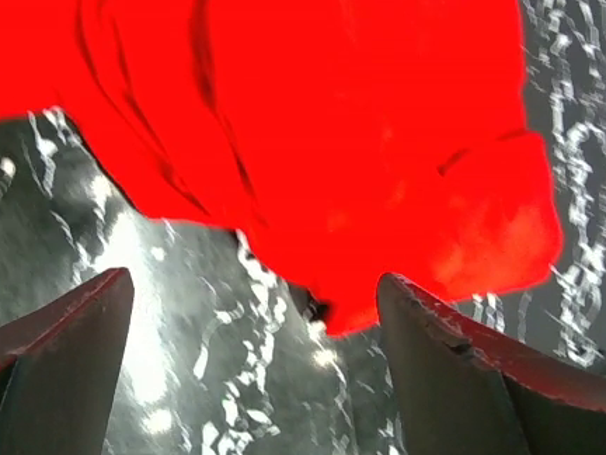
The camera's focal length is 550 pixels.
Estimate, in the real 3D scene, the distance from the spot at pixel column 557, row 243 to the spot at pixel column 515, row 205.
70 millimeters

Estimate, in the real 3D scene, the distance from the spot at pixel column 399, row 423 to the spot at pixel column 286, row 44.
281 millimeters

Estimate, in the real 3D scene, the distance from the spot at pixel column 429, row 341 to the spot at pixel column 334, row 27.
239 millimeters

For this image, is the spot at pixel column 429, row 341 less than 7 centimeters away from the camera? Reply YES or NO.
NO

